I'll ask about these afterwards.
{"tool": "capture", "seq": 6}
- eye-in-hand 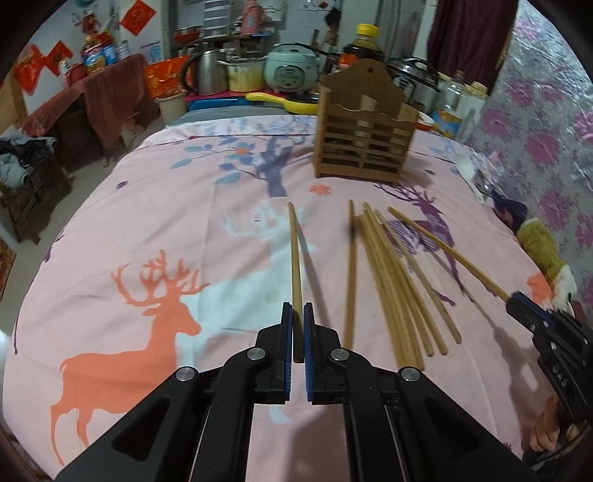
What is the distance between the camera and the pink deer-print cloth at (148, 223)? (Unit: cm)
That's 23.7 cm.
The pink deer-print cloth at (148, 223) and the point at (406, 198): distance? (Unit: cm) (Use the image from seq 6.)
About 37.0 cm, straight-line.
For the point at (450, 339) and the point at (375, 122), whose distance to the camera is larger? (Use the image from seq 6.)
The more distant is the point at (375, 122).
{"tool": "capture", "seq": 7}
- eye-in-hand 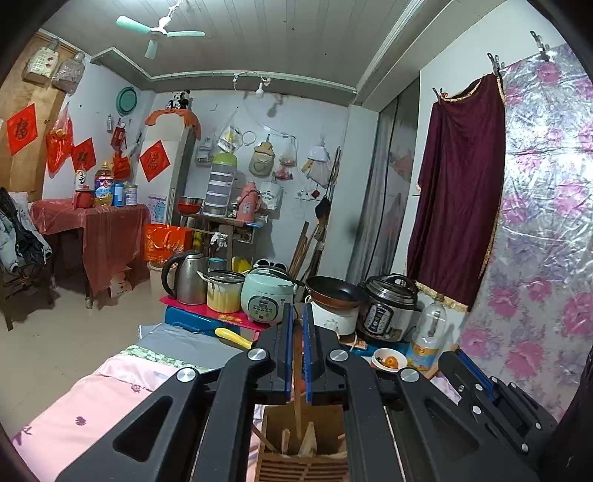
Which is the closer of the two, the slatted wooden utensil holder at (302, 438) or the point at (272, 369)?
Looks like the point at (272, 369).
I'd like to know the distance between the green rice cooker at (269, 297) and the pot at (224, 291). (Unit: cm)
I'd say 19.4 cm.
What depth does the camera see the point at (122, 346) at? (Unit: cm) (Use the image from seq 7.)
Somewhere near 100.1 cm.
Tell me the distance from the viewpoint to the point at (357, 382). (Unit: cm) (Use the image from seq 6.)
It's roughly 6.3 cm from the lens.
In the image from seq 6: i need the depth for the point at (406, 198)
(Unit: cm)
About 32.6 cm.
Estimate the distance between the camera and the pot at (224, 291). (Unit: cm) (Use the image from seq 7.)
Approximately 87.8 cm.
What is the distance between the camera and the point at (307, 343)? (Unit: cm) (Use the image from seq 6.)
Around 8.8 cm.
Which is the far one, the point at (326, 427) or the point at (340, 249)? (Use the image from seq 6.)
The point at (340, 249), I'd say.
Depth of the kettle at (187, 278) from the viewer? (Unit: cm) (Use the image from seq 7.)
Close to 87.8 cm.
